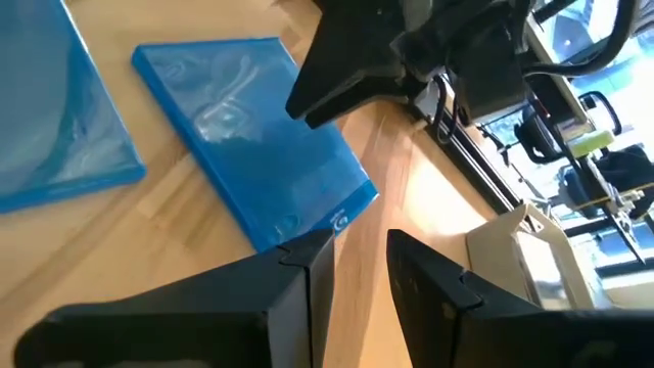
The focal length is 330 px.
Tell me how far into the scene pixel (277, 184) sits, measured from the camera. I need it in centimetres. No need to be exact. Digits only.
23

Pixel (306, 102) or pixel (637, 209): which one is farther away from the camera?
pixel (637, 209)

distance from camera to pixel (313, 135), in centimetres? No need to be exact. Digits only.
28

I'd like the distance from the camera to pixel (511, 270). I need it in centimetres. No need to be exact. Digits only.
36

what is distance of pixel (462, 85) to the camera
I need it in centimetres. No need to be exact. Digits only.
20

